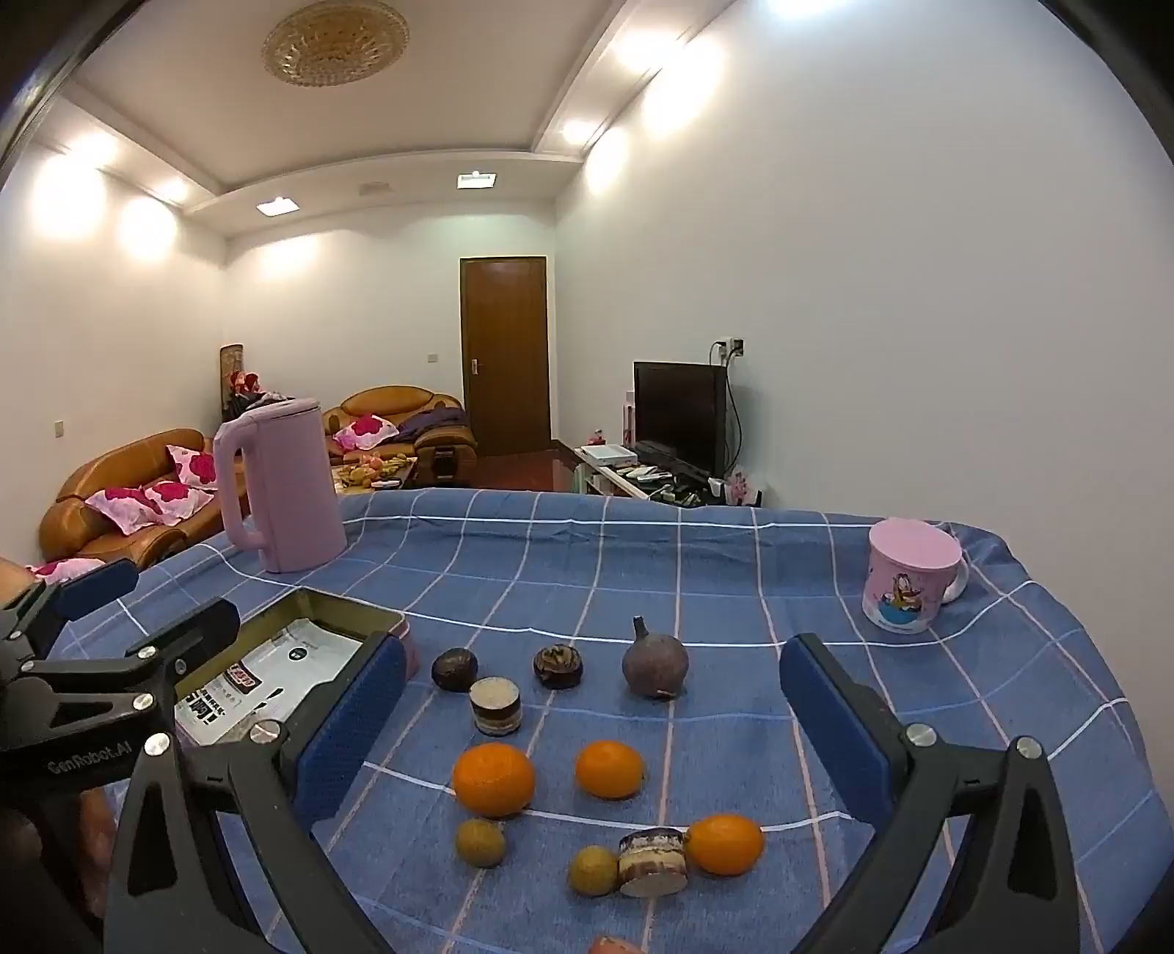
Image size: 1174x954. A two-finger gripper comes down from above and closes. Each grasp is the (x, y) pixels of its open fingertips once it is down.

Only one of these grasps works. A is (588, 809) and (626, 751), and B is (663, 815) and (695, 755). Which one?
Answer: A

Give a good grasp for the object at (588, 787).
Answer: [[591, 822], [625, 740]]

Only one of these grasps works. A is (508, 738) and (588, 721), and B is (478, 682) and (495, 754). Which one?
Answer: B

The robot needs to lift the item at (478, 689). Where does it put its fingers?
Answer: [[460, 719], [537, 707]]

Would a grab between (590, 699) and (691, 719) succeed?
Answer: No

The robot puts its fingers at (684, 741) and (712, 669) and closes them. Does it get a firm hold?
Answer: No

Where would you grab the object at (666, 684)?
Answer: [[610, 655], [702, 676]]

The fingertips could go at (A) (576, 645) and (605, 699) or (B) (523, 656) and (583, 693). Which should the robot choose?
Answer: B

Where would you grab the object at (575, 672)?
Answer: [[522, 672], [594, 668]]

